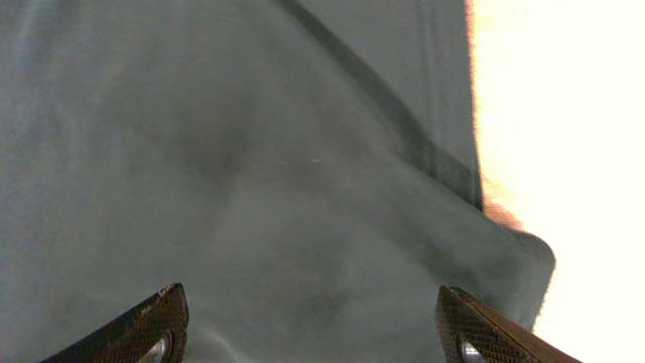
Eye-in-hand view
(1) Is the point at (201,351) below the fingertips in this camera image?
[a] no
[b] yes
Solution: [b] yes
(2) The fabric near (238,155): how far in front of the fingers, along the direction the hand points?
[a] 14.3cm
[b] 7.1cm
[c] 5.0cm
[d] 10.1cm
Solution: [d] 10.1cm
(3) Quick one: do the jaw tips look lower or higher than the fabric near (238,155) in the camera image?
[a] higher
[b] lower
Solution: [b] lower
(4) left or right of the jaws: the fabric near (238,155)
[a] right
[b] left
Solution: [b] left
